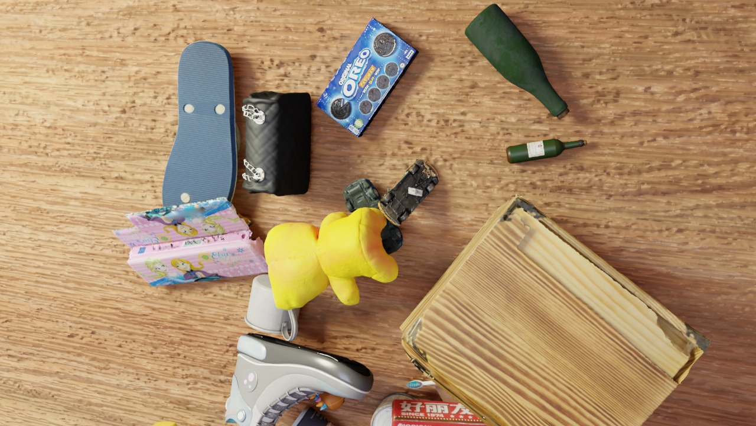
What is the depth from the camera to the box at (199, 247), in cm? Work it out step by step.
Opposite edges: (127, 262), (262, 240)
True span parallel to the image plane ~ 21.3 cm
Span in the image = sqrt((262 - 127)**2 + (262 - 240)**2) = 137 px
Focal length ~ 540 px
Depth = focal length * true span / span in the image = 540 * 21.3 / 137 = 84.0 cm
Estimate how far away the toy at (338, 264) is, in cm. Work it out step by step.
Opposite edges: (271, 287), (395, 260)
True span parallel to the image plane ~ 17.7 cm
Span in the image = sqrt((395 - 271)**2 + (287 - 260)**2) = 127 px
Depth = focal length * true span / span in the image = 540 * 17.7 / 127 = 75.3 cm
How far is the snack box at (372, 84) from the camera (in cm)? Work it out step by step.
Opposite edges: (395, 33), (335, 121)
True span parallel to the image plane ~ 15.3 cm
Span in the image = sqrt((395 - 335)**2 + (121 - 33)**2) = 107 px
Depth = focal length * true span / span in the image = 540 * 15.3 / 107 = 77.2 cm
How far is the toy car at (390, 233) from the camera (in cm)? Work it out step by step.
Opposite edges: (351, 182), (394, 252)
True span parallel to the image plane ~ 12.2 cm
Span in the image = sqrt((394 - 351)**2 + (252 - 182)**2) = 82 px
Depth = focal length * true span / span in the image = 540 * 12.2 / 82 = 80.3 cm
